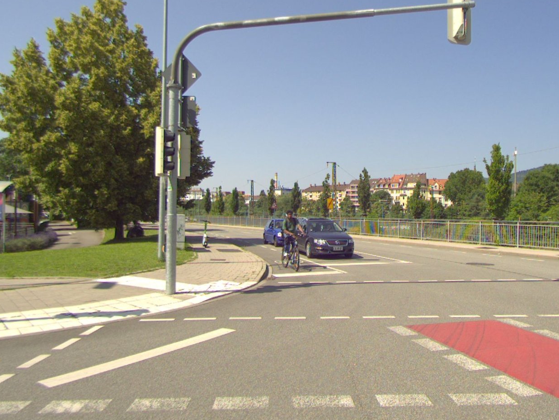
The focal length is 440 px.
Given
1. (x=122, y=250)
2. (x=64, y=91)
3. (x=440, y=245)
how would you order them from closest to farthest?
(x=122, y=250), (x=64, y=91), (x=440, y=245)

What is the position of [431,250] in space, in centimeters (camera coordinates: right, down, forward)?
(639, 164, 1821)

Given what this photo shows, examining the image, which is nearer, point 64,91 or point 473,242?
point 64,91

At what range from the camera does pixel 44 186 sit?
77.3 feet

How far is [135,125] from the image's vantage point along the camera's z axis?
72.5 ft

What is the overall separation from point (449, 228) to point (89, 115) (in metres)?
20.3

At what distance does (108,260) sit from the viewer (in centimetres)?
1182

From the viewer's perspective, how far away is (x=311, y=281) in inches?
408

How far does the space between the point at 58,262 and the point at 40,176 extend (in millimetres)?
14642

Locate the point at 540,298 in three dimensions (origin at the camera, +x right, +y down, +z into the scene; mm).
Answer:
(4793, 1555, 7851)

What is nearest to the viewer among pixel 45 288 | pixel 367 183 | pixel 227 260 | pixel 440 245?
pixel 45 288

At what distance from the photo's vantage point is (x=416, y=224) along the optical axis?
31.3 meters

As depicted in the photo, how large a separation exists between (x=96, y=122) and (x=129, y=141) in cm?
183

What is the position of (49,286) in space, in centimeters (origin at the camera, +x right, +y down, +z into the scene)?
(-431, 138, 871)

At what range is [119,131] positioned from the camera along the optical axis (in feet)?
70.6

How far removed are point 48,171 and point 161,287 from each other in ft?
54.3

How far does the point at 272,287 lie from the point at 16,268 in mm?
5890

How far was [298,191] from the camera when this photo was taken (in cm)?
5085

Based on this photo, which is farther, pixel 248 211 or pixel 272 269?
pixel 248 211

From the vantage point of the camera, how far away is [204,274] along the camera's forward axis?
10613 millimetres

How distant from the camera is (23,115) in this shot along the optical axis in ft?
75.0

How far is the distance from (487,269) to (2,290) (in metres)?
11.2
